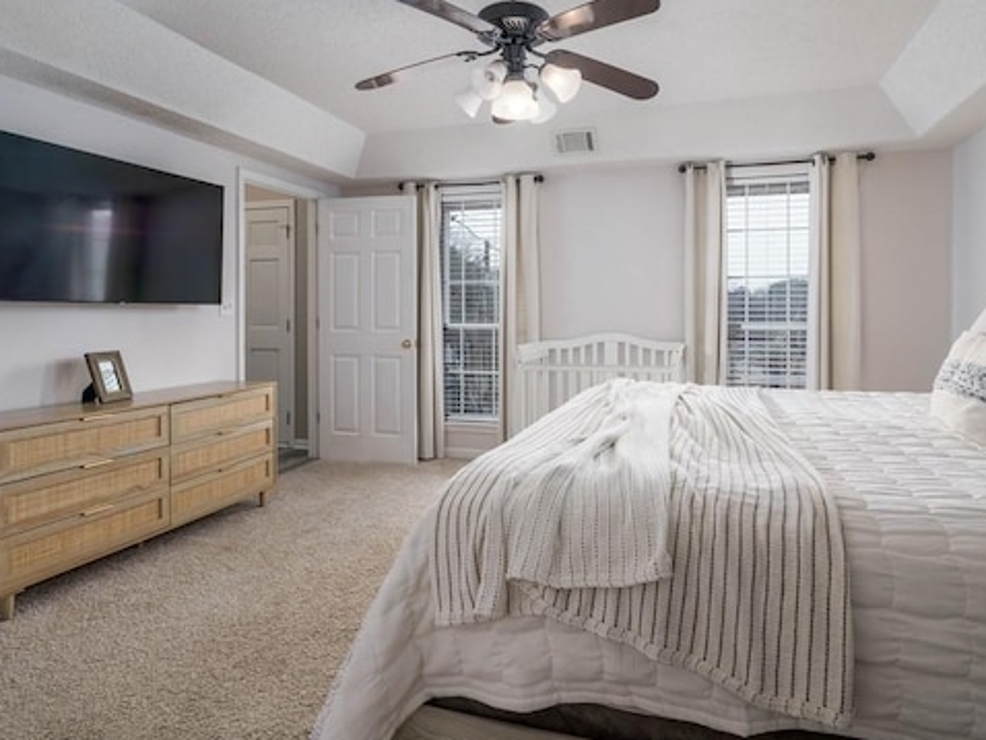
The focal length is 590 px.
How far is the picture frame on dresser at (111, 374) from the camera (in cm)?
298.4
